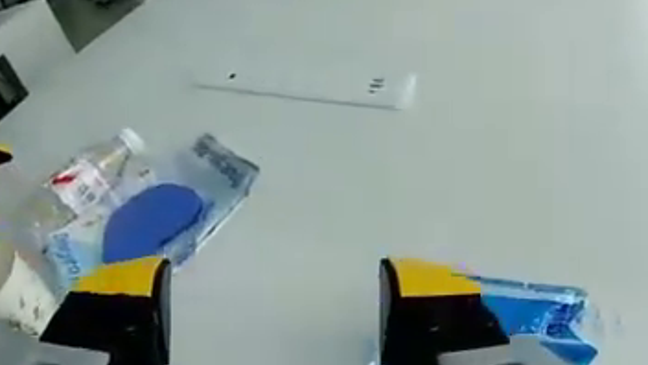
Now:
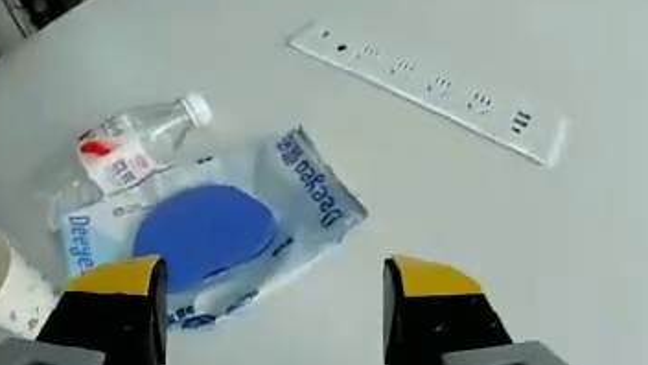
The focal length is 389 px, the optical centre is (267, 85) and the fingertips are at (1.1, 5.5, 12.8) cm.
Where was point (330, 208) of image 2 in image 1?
[234, 175]
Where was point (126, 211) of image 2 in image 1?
[94, 222]
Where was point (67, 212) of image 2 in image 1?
[50, 232]
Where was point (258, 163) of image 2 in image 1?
[181, 163]
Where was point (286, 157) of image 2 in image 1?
[200, 153]
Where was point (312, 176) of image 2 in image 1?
[218, 158]
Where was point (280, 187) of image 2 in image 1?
[199, 173]
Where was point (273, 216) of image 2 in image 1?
[197, 193]
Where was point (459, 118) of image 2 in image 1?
[325, 97]
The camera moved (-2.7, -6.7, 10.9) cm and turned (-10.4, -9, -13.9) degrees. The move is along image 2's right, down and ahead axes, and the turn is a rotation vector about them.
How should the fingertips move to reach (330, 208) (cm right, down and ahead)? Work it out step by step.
Match in image 1: (234, 175)
Lens distortion: small
Corrected for the turn = (234, 175) rotated by (10.4, 9, 13.9) degrees = (283, 100)
Parallax in y = 100 − 208 = -108 px
Pixels from centre = 100 − 85 = 15 px
Depth = (focal length × move down − pixels from centre × move ahead) ÷ parallax = (389 × (-6.7) − 15 × 10.9) ÷ (-108) = (-2606.3 − 163.5) ÷ (-108) = -2769.8 ÷ (-108) = 25.6 cm
Right of the camera ≈ 4.3 cm
Down from the camera ≈ 8.5 cm
From the fingertips = (right, down, depth) − fingertips = (4.3, 8.5, 25.6) − (1.1, 5.5, 12.8) = (3.2, 3.0, 12.8) cm
Would the fingertips close on that exact spot? no
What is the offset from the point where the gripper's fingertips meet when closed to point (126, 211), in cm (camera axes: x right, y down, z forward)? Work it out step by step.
Match in image 1: (94, 222)
Lens distortion: significant, but it mostly cancels in the depth
Corrected for the turn = (94, 222) rotated by (10.4, 9, 13.9) degrees = (151, 108)
Parallax in y = 108 − 211 = -103 px
Pixels from centre = 108 − 85 = 23 px
Depth = (focal length × move down − pixels from centre × move ahead) ÷ parallax = (389 × (-6.7) − 23 × 10.9) ÷ (-103) = (-2606.3 − 250.7) ÷ (-103) = -2857 ÷ (-103) = 27.7 cm
Right of the camera ≈ -11.1 cm
Down from the camera ≈ 9.8 cm
From the fingertips = (right, down, depth) − fingertips = (-11.1, 9.8, 27.7) − (1.1, 5.5, 12.8) = (-12.2, 4.3, 14.9) cm
Would the fingertips close on that exact spot? no
